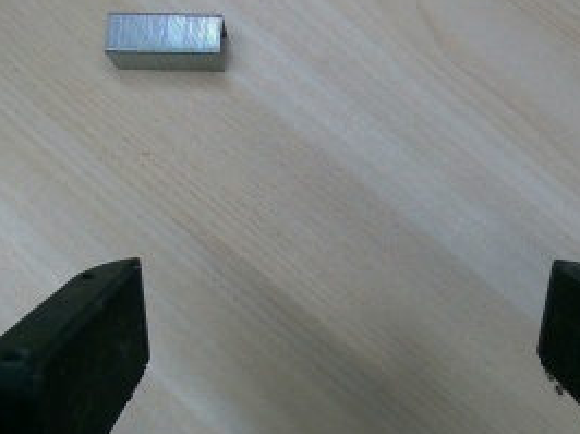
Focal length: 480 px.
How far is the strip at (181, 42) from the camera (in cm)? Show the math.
Real span ≈ 3.4 cm
Endpoints: (105, 42), (223, 42)
Span in pixels = 223 - 105 = 118 px
Distance from the camera = focal length × real span / span in pixels = 480 × 3.4 / 118 = 13.8 cm
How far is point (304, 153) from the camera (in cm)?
14.2
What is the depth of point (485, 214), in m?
0.14
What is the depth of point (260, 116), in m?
0.14
